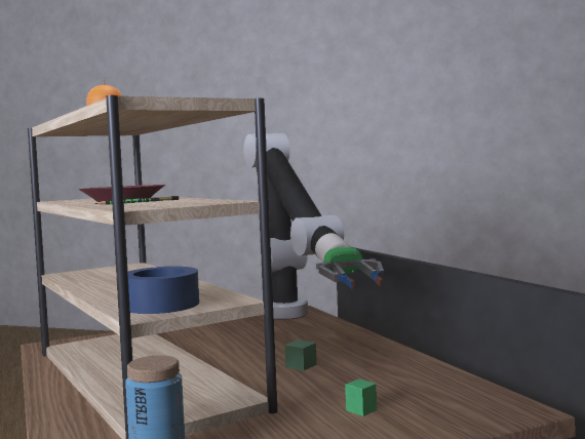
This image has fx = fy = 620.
Give the depth of the cube at column 301, row 355 relative to the camera.
About 109.7 cm
Guess how far the jar at column 155, row 414 is from the lens.
About 72.0 cm
Looking at this photo, is the block at column 360, row 397 farther from the camera than the plate at column 127, row 192? Write 1 for yes and 0 for no.
0
Which object has the greater depth, point column 103, row 119 or point column 70, row 129?
Point column 70, row 129
Point column 189, row 417 or point column 184, row 359, farther from camera?
Point column 184, row 359
